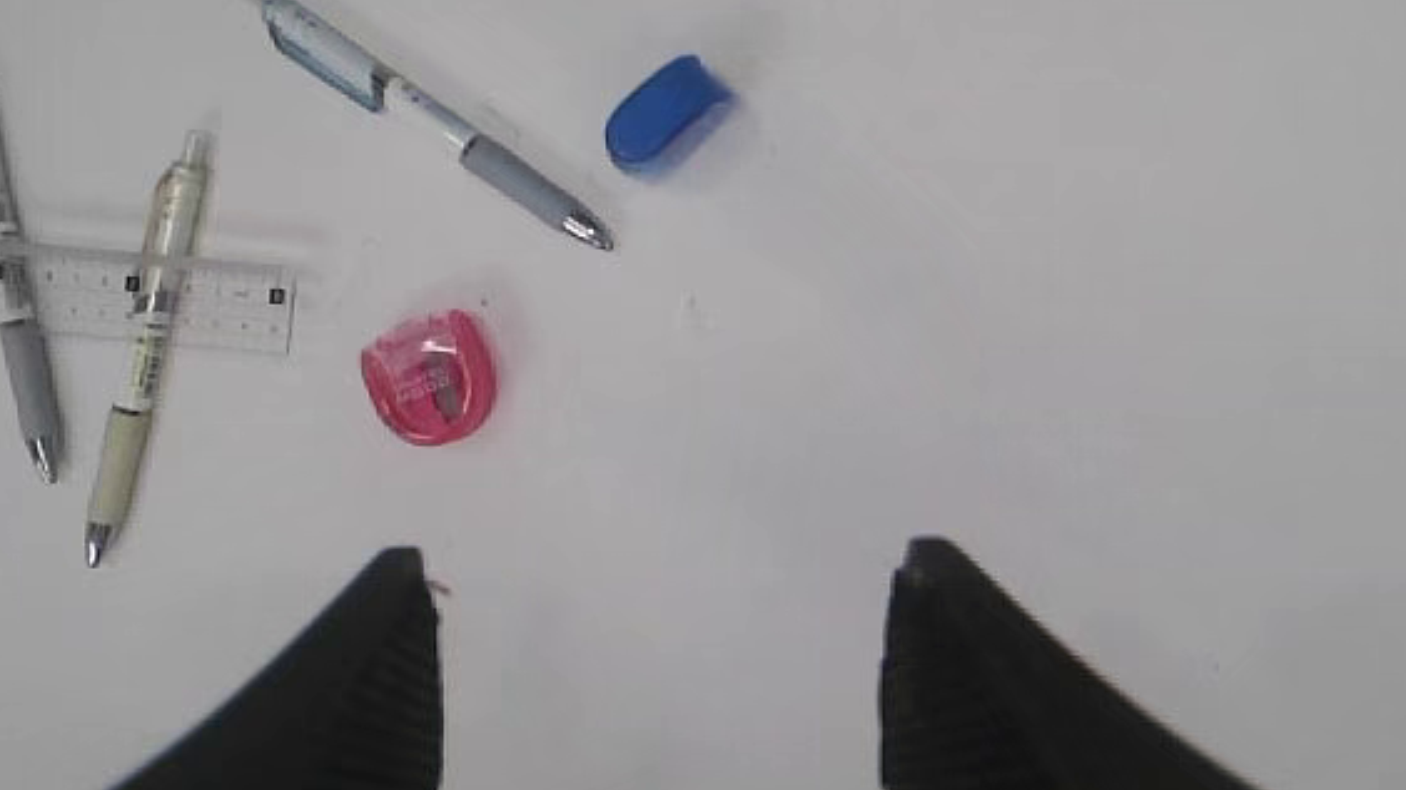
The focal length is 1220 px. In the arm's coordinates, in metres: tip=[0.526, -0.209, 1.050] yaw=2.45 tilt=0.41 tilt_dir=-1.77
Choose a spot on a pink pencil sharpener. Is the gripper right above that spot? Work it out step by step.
Pink pencil sharpener: at (430, 367)
Spot straight below the gripper: (804, 345)
Error right in the picture ≈ -0.116 m
Error up in the picture ≈ -0.007 m
Picture right, in the arm's axes = (cos(yaw), sin(yaw)) = (cos(2.45), sin(2.45)) = (-0.770, 0.638)
Picture up, in the arm's axes = (-sin(yaw), cos(yaw)) = (-0.638, -0.770)
Move = error right × picture right + error up × picture up = -0.116 × (-0.770, 0.638) + (-0.007) × (-0.638, -0.770) = (0.094, -0.069) m
Goal = tip + move = (0.526, -0.209) + (0.094, -0.069) = (0.620, -0.278) m
Length of the move = √(0.094² + (-0.069)²) = 0.117 m
Lined up (within 0.02 m)? 0.117 ≥ 0.02, so no
